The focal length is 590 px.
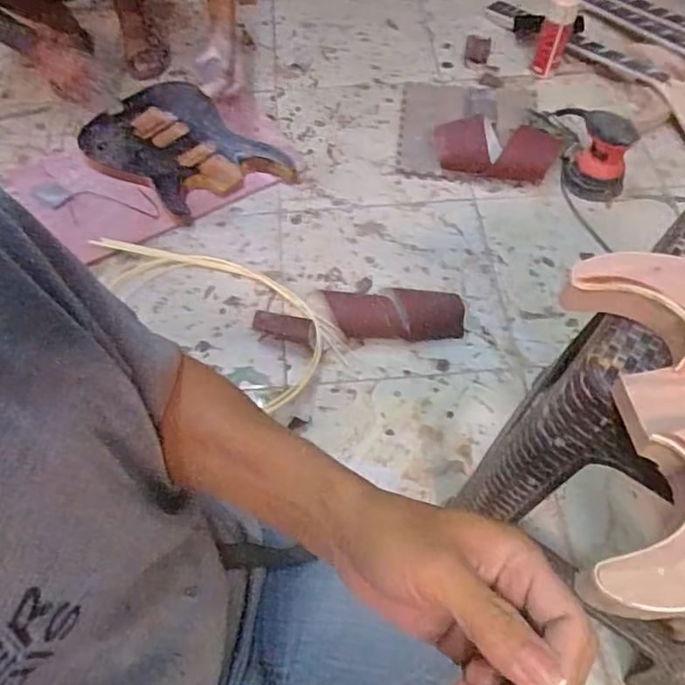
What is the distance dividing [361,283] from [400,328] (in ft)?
0.430

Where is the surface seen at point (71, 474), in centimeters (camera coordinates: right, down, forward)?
(-12.3, 6.0, 27.0)

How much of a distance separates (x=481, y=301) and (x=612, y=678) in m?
0.606

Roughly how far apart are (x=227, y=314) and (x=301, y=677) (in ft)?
2.118

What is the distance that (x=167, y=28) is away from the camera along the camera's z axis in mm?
1576

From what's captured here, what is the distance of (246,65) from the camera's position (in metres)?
1.460

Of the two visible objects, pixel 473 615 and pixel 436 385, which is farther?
pixel 436 385

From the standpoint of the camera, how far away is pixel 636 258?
19.50 inches

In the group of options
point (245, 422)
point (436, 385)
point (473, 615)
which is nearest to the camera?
point (473, 615)

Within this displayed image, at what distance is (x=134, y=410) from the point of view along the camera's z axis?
0.334 meters

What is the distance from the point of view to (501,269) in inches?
44.31

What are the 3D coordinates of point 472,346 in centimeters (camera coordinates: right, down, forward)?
(22.5, 0.7, 103.1)

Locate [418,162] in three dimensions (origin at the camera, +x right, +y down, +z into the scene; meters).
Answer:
(0.160, -0.379, 1.255)

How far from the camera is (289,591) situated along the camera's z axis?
57.7cm

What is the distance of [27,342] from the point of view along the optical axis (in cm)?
25.5

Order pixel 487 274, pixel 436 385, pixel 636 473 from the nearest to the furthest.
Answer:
pixel 636 473
pixel 436 385
pixel 487 274

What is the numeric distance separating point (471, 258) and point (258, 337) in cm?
43.4

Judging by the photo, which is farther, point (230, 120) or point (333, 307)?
point (230, 120)

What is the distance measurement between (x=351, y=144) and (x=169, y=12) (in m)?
0.722

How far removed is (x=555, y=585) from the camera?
27.2 centimetres

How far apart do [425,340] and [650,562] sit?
2.217ft

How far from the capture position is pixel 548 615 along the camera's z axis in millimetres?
267

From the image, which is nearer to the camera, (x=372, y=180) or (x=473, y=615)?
(x=473, y=615)
